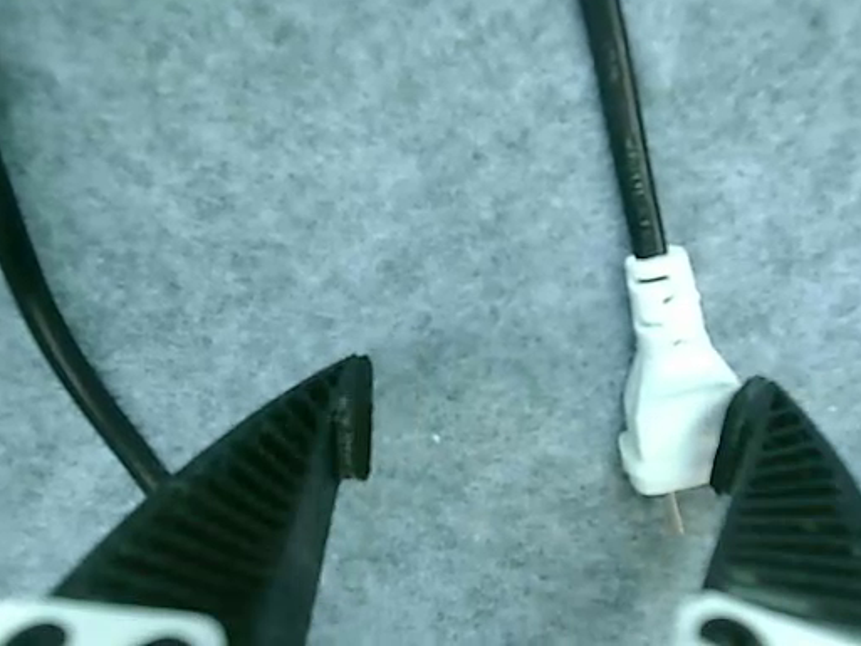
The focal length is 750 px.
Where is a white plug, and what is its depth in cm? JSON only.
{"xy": [672, 386], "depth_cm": 12.3}
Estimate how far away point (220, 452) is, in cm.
9.7
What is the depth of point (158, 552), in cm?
8.2
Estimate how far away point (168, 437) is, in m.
0.140
